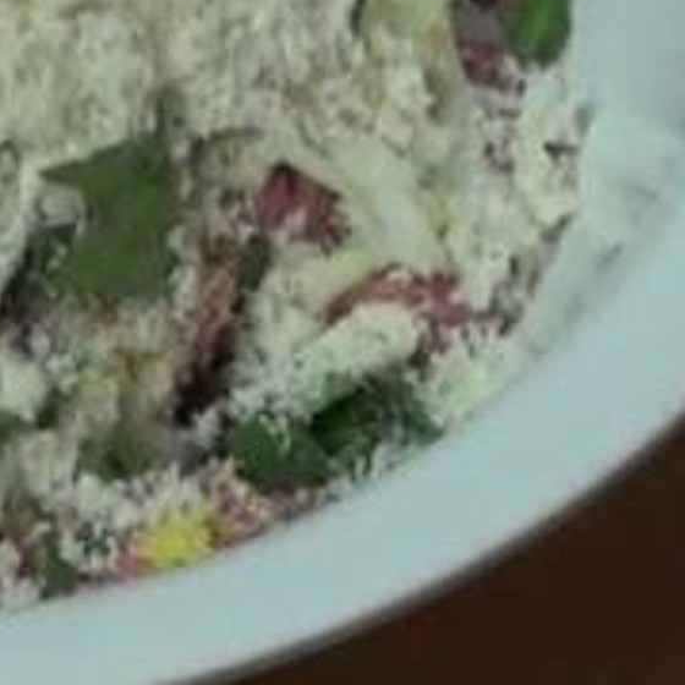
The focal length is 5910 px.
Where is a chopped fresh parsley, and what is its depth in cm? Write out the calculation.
Pixel: (329, 436)
Endpoints: (234, 465), (422, 407)
Apparent size = sqrt((422 - 234)^2 + (465 - 407)^2) = 197 px
Physical size: about 2.5 cm
Distance from the camera = focal length * physical size / apparent size = 5910 * 2.5 / 197 = 75.0 cm
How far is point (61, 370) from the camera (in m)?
0.74
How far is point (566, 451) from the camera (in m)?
0.68
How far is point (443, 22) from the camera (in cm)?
78.2
